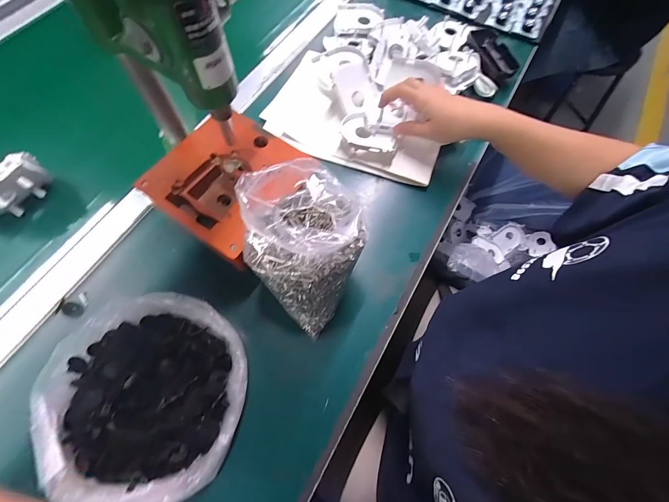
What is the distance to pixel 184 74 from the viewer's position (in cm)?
23.8

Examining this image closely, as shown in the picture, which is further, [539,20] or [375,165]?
[539,20]

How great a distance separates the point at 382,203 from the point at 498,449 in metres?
0.309

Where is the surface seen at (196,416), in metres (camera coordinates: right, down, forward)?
(-0.136, 0.163, 0.309)

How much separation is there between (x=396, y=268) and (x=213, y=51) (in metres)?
0.288

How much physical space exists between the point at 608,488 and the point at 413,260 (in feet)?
0.926

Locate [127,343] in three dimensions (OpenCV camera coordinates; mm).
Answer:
(-207, 92, 313)

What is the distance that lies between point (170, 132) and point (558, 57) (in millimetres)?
1041

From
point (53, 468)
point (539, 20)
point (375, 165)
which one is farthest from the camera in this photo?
point (539, 20)

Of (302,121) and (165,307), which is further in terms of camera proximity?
(302,121)

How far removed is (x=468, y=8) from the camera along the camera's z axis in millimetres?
561

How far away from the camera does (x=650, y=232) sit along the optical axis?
216mm

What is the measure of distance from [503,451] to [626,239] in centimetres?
17.2

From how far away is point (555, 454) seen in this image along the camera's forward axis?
6.11 inches

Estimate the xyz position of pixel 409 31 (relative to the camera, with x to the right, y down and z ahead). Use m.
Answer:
(0.111, -0.328, 0.468)

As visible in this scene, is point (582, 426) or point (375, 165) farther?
point (375, 165)

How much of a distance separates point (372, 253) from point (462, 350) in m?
0.172

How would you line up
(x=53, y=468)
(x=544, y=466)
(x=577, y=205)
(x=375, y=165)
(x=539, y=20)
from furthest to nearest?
1. (x=539, y=20)
2. (x=375, y=165)
3. (x=577, y=205)
4. (x=53, y=468)
5. (x=544, y=466)

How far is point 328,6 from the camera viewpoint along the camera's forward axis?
82.0 centimetres

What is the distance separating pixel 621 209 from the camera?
11.01 inches

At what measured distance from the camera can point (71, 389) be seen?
0.312 meters

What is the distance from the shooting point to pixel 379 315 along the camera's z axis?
1.224ft

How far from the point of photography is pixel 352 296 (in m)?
0.378
